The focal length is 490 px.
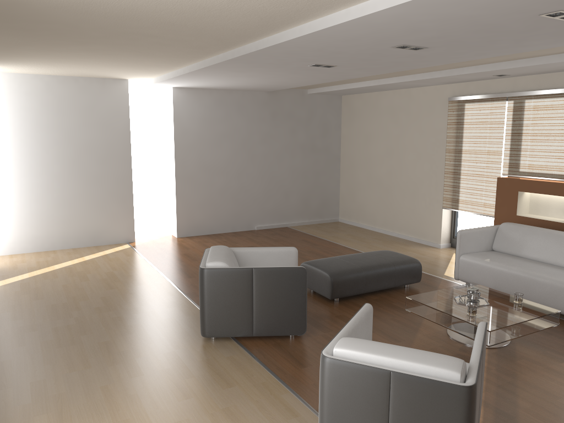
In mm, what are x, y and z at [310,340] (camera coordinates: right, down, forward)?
(246, 1119, 4231)

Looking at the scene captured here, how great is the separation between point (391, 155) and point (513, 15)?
17.9 ft

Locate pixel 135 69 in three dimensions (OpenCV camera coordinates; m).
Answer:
(-1.93, -1.87, 6.43)

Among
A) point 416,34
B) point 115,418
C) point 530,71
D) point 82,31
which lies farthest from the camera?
point 530,71

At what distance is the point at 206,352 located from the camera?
3986 mm

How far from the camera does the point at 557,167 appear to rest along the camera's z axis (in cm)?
592

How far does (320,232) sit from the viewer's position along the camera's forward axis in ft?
29.0

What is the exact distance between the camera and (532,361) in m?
3.86

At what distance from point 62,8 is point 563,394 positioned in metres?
4.31

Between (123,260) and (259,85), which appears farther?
(259,85)

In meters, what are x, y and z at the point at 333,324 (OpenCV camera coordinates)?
(0.49, 1.06, 4.60)

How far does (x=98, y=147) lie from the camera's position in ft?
24.7

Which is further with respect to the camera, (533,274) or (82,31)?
(533,274)

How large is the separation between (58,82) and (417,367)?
674 cm

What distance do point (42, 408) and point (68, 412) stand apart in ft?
0.64

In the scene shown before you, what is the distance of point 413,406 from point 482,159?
533cm

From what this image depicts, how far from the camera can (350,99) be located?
9.39 meters

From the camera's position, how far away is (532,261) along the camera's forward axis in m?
5.47

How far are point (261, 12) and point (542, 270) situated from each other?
12.7 feet

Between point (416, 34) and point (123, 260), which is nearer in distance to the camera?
point (416, 34)

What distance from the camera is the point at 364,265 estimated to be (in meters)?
5.38

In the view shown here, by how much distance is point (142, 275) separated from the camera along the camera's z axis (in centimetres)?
616

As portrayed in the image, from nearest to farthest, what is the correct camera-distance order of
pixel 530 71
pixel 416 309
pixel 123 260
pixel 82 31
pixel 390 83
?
pixel 82 31 → pixel 416 309 → pixel 530 71 → pixel 123 260 → pixel 390 83
